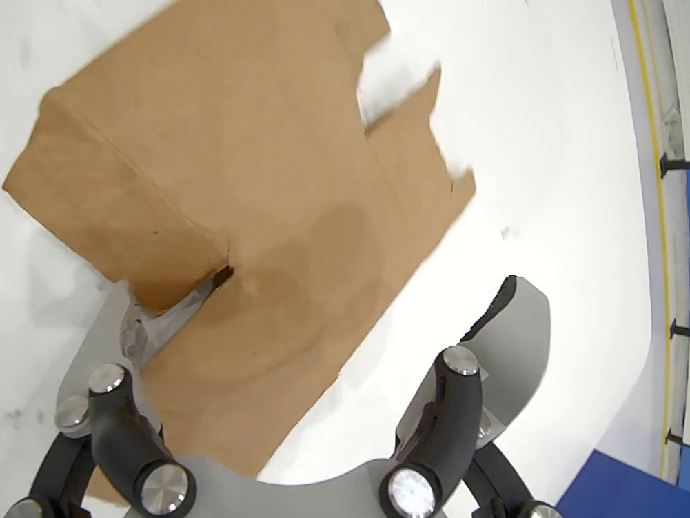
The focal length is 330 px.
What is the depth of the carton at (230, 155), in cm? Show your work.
True size ≈ 15.8 cm
Edge pixels: (138, 27), (363, 338)
Size in pixels = √((363 − 138)² + (338 − 27)²) = 384 px
Distance from the camera = focal length × true size ÷ size in pixels = 330 × 15.8 ÷ 384 = 13.6 cm
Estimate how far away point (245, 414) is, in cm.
14.3
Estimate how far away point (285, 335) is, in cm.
14.7
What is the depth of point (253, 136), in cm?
13.1
